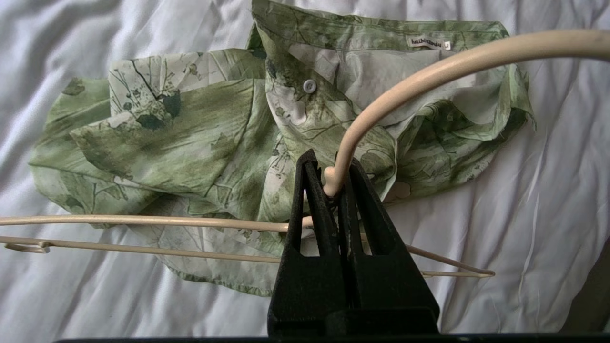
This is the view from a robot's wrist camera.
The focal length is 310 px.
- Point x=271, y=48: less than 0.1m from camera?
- No.
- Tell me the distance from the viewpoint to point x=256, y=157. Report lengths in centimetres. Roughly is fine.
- About 28cm from the camera.
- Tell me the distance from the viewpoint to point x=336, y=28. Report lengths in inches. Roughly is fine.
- Point x=336, y=28 sits about 13in away.
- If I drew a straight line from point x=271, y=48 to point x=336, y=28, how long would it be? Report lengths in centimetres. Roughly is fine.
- That's roughly 10cm.
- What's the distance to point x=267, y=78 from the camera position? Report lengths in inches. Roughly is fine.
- 11in or so.
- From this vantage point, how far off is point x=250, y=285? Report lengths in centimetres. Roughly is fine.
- Estimated at 35cm.
